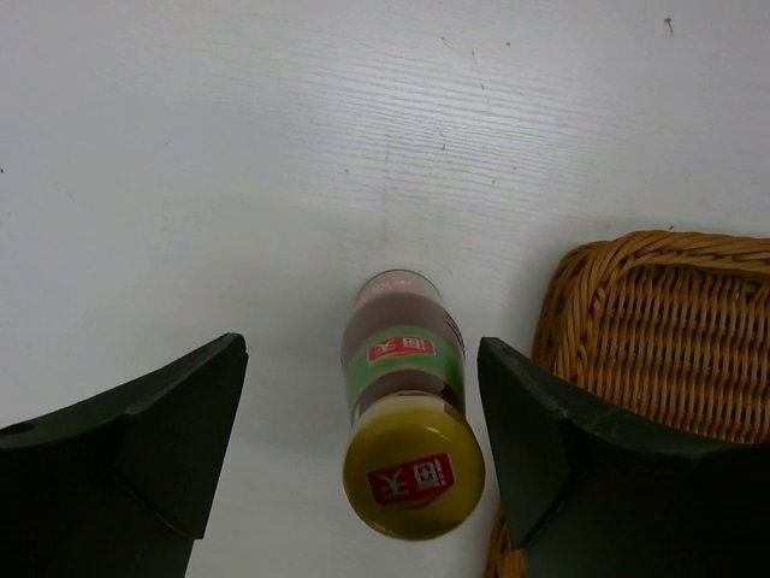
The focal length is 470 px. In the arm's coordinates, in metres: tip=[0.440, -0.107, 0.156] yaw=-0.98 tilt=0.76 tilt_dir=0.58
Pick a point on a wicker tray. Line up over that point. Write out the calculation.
Wicker tray: at (653, 322)
Where the gripper would land: (361, 328)
Gap right in the image ≈ 0.172 m
Gap up in the image ≈ -0.016 m
Image right, in the arm's axes = (cos(yaw), sin(yaw)) = (cos(-0.98), sin(-0.98)) = (0.557, -0.830)
Image up, in the arm's axes = (-sin(yaw), cos(yaw)) = (0.830, 0.557)
Move = gap right × image right + gap up × image up = 0.172 × (0.557, -0.830) + (-0.016) × (0.830, 0.557) = (0.083, -0.152) m
Goal = tip + move = (0.440, -0.107) + (0.083, -0.152) = (0.523, -0.259) m
Length of the move = √(0.083² + (-0.152)²) = 0.173 m
Lined up to begin with (within 0.02 m)? 0.173 ≥ 0.02, so no
